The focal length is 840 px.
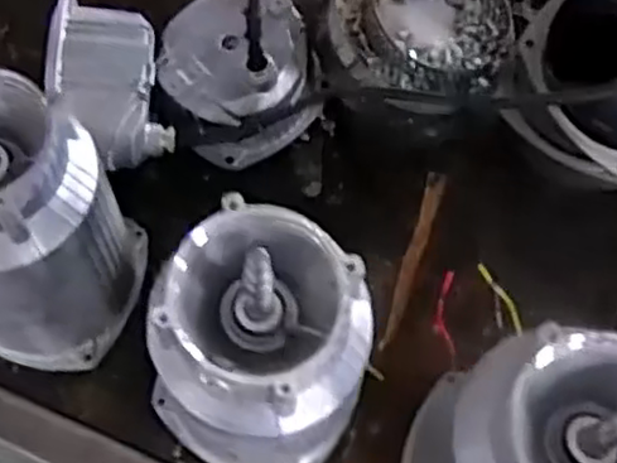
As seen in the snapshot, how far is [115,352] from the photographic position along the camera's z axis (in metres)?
0.619

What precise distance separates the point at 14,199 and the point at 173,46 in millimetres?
253

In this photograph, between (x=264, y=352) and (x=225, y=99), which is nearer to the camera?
(x=264, y=352)

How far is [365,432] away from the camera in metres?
0.605

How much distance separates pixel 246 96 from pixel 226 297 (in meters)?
0.237

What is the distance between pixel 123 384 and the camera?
60.9 cm

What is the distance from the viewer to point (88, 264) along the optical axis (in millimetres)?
527

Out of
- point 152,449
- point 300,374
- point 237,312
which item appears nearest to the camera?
point 300,374

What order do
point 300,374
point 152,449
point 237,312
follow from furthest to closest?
point 152,449
point 237,312
point 300,374

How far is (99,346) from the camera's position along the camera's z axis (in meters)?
0.612

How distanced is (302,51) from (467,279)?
212 mm

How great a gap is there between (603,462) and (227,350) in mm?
185

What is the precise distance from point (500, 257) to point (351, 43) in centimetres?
19.0

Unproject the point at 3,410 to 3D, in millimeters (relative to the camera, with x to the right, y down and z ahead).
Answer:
(-222, 130, 607)

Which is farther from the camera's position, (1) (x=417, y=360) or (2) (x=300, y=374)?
(1) (x=417, y=360)

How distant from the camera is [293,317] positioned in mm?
445

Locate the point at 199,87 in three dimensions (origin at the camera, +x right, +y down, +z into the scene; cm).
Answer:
(-8.3, -11.0, 63.5)

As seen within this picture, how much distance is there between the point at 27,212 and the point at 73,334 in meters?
0.166

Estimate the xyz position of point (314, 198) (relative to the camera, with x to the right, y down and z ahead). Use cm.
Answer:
(0.4, -2.7, 67.4)

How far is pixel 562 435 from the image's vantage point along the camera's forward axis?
0.420 meters

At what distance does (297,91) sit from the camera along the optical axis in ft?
2.131

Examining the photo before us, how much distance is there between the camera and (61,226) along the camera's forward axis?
0.476 m

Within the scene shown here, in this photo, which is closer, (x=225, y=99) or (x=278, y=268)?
(x=278, y=268)
